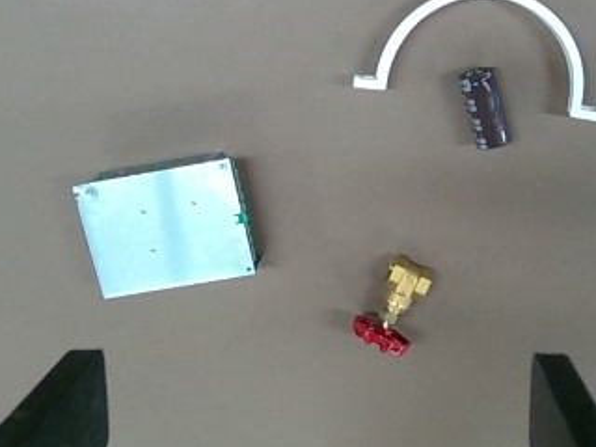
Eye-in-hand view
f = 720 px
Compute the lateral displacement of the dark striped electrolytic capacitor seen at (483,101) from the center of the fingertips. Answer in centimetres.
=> 10.3 centimetres to the right.
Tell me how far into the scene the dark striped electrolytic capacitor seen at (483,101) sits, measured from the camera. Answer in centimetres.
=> About 56.5 centimetres.
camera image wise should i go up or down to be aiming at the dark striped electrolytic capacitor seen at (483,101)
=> Up.
